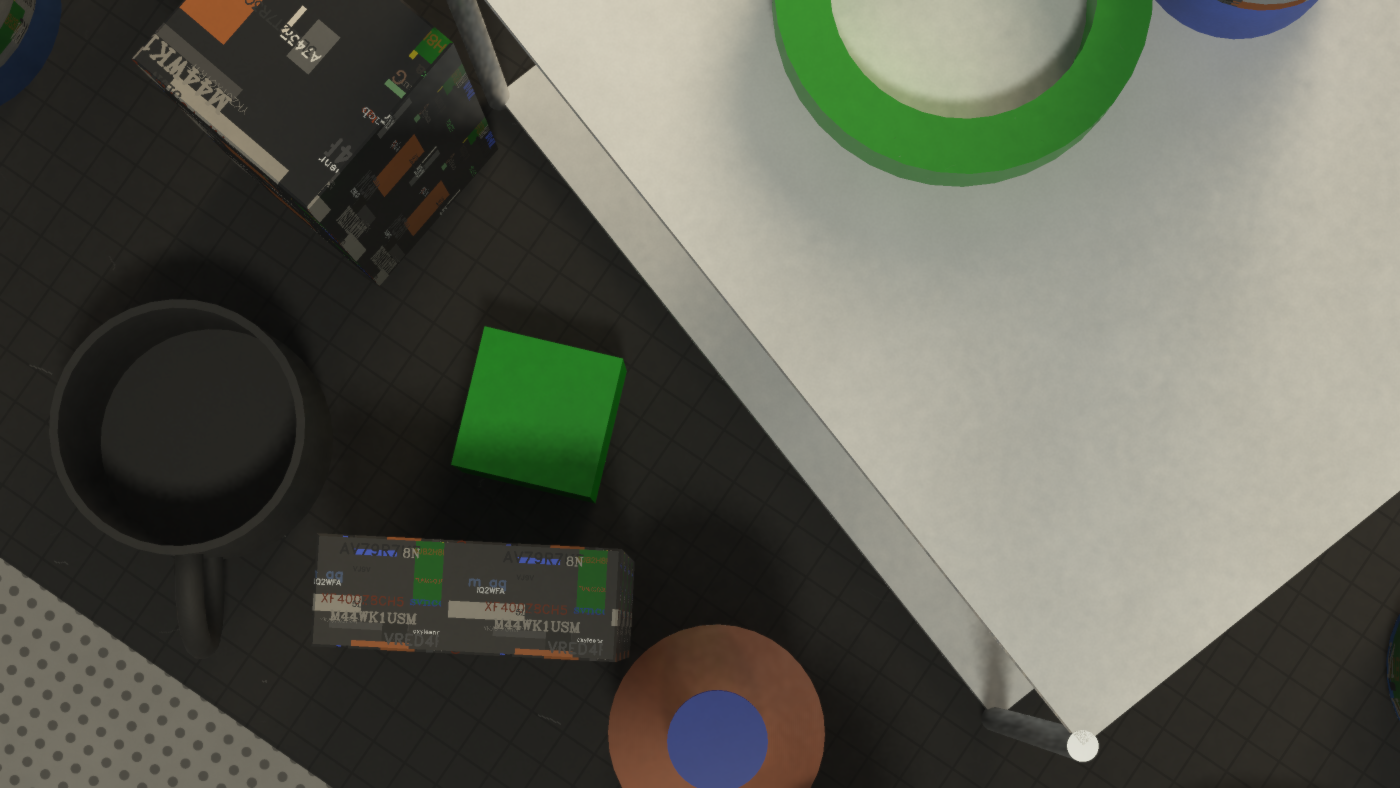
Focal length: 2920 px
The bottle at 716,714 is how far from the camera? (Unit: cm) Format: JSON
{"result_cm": 87}
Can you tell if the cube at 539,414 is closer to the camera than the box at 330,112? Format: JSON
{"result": false}
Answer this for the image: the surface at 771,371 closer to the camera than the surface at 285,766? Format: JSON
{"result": true}
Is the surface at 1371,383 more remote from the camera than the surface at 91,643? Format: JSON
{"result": false}
